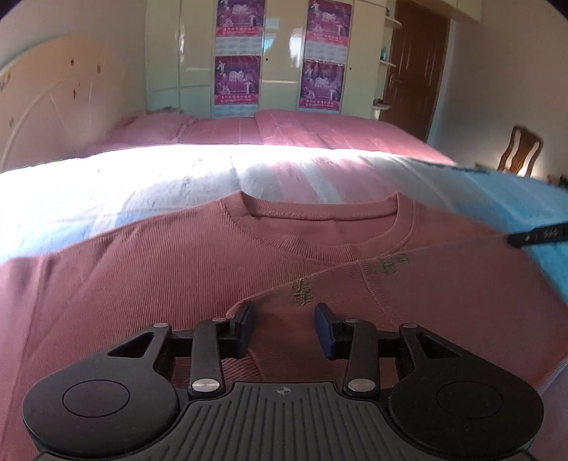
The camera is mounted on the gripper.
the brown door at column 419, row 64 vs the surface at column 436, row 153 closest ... The surface at column 436, row 153
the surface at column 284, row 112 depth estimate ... 159 centimetres
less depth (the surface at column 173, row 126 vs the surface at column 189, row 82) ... The surface at column 173, row 126
